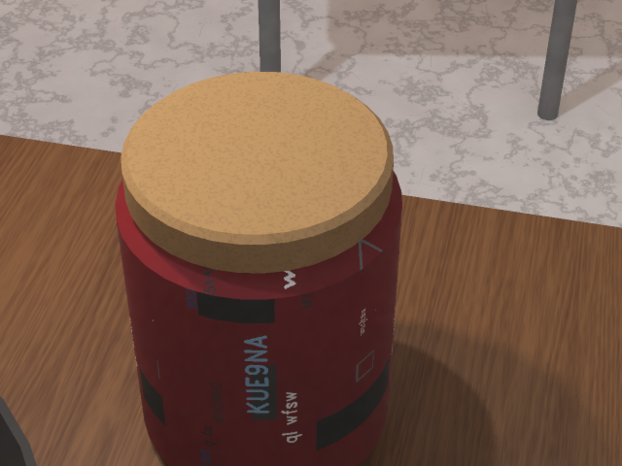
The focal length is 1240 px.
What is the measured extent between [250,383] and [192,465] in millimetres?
54

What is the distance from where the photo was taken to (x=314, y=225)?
0.345m

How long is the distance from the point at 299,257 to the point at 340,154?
0.124ft

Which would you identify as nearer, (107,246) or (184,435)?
(184,435)

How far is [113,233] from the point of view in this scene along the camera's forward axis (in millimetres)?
523

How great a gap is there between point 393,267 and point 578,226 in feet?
0.555

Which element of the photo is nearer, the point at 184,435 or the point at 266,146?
the point at 266,146

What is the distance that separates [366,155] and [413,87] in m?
1.405

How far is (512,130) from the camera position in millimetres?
1683

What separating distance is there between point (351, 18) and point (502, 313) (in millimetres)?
1440

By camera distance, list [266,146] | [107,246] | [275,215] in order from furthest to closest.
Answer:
[107,246] → [266,146] → [275,215]

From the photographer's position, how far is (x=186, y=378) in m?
0.384

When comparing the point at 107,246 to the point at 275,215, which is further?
the point at 107,246

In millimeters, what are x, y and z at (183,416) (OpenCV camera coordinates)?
(-41, 59, 399)

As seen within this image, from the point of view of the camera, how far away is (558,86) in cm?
166.3

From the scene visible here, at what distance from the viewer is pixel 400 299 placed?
0.495m

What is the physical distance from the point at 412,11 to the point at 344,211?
1.593 metres

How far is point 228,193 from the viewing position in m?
0.355

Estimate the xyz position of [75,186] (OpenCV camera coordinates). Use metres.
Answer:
(-0.103, -0.020, 0.545)

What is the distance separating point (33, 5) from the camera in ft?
6.266

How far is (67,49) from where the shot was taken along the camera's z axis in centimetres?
182.1

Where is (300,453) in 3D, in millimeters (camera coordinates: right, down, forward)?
(-3, 72, 403)

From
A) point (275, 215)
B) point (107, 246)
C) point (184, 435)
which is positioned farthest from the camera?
point (107, 246)
